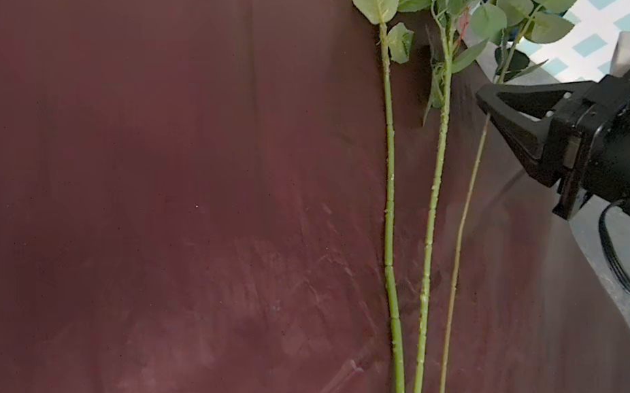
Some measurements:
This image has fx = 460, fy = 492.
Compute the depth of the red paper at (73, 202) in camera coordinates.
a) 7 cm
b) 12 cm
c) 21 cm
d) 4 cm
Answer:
c
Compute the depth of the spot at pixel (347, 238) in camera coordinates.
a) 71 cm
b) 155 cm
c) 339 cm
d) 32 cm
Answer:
d
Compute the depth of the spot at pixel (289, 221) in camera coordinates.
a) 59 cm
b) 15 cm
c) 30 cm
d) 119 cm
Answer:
c
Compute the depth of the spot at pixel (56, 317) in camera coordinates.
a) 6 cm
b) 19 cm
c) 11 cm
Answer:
b
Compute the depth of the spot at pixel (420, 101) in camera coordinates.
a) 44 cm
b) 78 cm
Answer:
a
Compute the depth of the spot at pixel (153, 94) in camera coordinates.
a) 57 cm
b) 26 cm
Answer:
b
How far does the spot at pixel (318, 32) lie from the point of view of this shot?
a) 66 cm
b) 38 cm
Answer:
b
